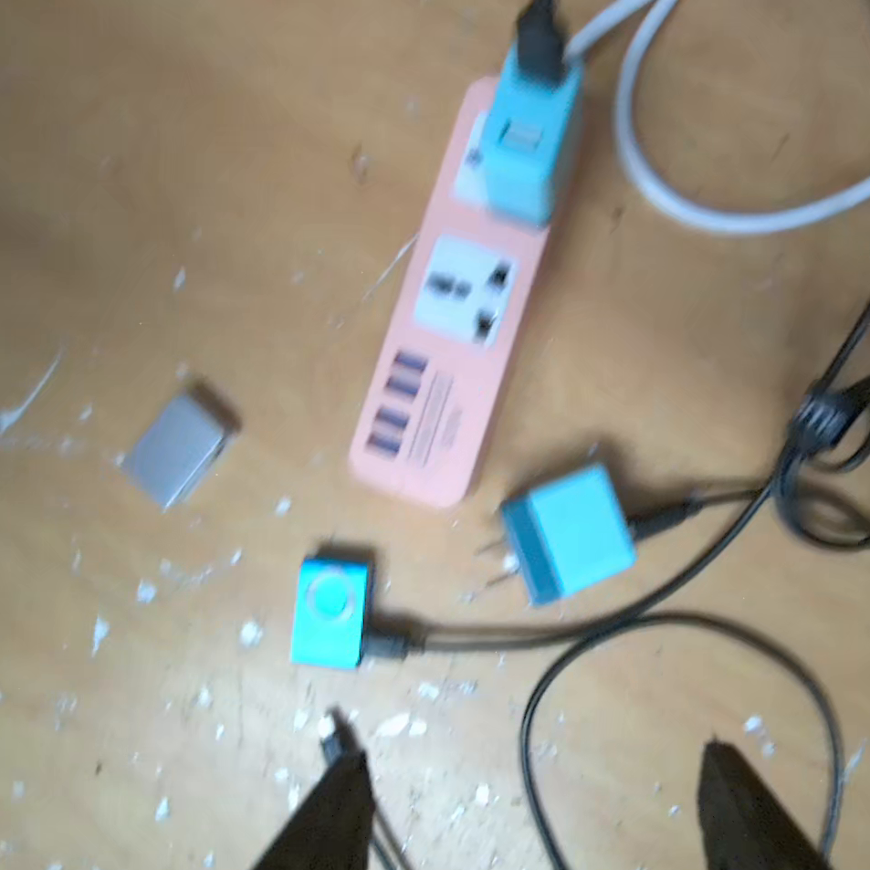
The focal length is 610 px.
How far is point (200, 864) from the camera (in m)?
0.263
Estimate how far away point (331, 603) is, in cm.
25.2
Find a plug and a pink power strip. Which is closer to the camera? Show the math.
Plug: at (529, 139), depth ≈ 19.3 cm
Pink power strip: at (474, 261), depth ≈ 23.9 cm
Comparison: 19.3 < 23.9
Answer: plug
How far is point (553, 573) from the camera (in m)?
0.238
